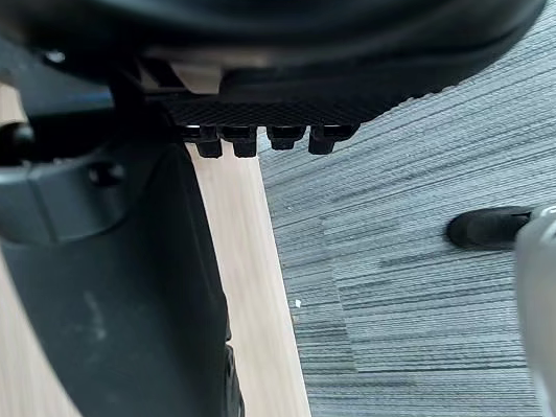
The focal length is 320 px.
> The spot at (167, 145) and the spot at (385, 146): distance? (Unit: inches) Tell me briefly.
Best guess: 23.3 inches.
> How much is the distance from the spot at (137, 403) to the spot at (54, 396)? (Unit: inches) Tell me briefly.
12.0 inches or so.
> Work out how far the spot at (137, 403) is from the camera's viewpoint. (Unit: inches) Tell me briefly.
Roughly 3.0 inches.
